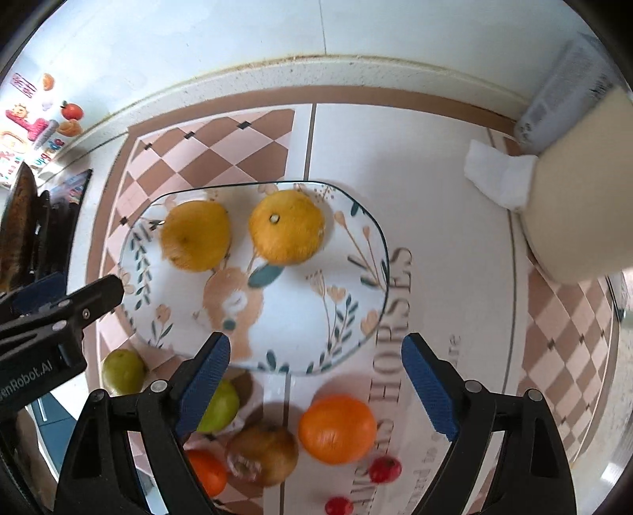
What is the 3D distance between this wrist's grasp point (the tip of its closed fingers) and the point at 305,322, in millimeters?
72

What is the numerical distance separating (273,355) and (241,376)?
0.170 feet

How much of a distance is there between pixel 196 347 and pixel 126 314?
9.4cm

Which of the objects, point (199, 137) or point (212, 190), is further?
point (199, 137)

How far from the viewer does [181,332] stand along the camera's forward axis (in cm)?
20.7

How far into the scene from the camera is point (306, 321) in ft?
0.66

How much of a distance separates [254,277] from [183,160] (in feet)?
0.61

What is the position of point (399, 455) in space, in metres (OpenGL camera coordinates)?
(0.083, -0.184, -0.179)

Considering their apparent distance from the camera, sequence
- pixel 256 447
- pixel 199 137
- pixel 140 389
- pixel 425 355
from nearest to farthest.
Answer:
1. pixel 425 355
2. pixel 256 447
3. pixel 140 389
4. pixel 199 137

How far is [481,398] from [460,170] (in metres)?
0.23

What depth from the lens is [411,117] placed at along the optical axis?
0.23 m

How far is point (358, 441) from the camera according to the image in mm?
149

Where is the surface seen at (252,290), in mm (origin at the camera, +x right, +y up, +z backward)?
(-55, -18, -211)

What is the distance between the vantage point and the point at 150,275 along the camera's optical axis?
0.22 metres

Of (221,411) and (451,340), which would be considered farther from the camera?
(451,340)

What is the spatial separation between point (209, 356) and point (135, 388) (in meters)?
0.20

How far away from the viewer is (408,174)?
21.7 cm

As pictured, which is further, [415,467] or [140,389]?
[140,389]

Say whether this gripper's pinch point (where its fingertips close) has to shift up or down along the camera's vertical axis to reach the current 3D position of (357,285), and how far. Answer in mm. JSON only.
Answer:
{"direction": "up", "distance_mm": 23}

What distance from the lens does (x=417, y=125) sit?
0.734ft

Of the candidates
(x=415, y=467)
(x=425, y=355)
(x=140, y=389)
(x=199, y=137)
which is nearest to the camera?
(x=425, y=355)

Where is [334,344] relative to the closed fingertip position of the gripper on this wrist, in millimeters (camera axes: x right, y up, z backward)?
(14, -22, -57)

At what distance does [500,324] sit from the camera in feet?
0.61

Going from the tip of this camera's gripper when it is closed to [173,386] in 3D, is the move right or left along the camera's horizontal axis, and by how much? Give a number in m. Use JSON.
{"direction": "left", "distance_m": 0.052}

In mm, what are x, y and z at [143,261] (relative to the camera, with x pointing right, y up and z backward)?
(-191, 9, -224)

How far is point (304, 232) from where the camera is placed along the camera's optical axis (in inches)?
6.51

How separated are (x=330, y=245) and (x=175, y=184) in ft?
0.67
